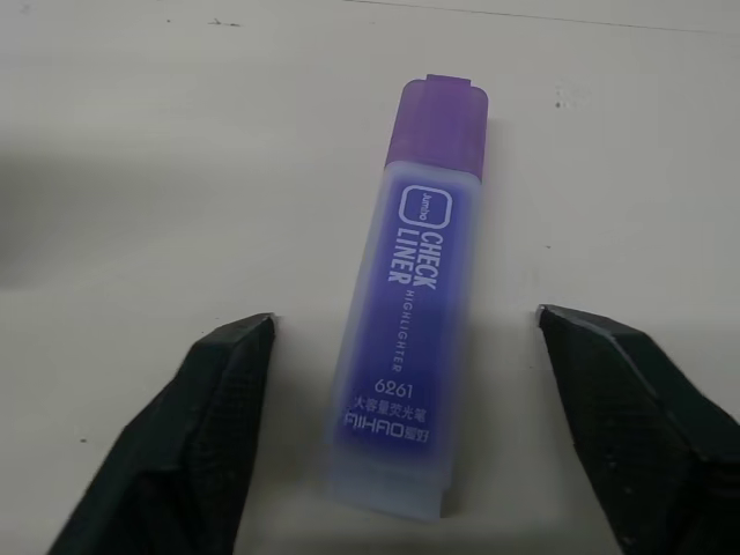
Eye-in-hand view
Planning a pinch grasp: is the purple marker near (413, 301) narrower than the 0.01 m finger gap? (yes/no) No
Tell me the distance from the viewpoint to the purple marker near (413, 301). 9.1 cm
